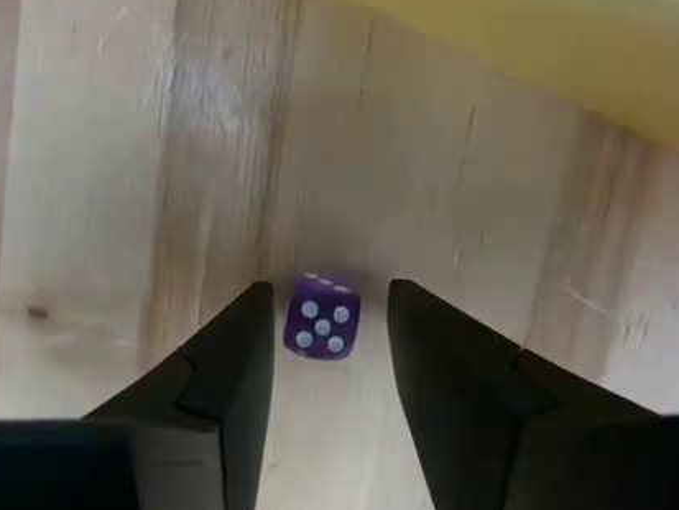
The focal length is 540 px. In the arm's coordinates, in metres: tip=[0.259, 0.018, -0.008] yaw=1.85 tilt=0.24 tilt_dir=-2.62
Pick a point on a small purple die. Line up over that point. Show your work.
Small purple die: pixel (324, 303)
Spot straight below the gripper: (342, 316)
Gap right in the image ≈ -0.004 m
Gap up in the image ≈ 0.002 m
Image right, in the arm's axes = (cos(yaw), sin(yaw)) = (cos(1.85), sin(1.85)) = (-0.276, 0.961)
Image up, in the arm's axes = (-sin(yaw), cos(yaw)) = (-0.961, -0.276)
Move = gap right × image right + gap up × image up = -0.004 × (-0.276, 0.961) + 0.002 × (-0.961, -0.276) = (-0.001, -0.004) m
New position = tip + move = (0.259, 0.018) + (-0.001, -0.004) = (0.258, 0.014) m
Length of the move = √((-0.001)² + (-0.004)²) = 0.004 m
Lined up before moving (within 0.02 m)? 0.004 < 0.02, so yes
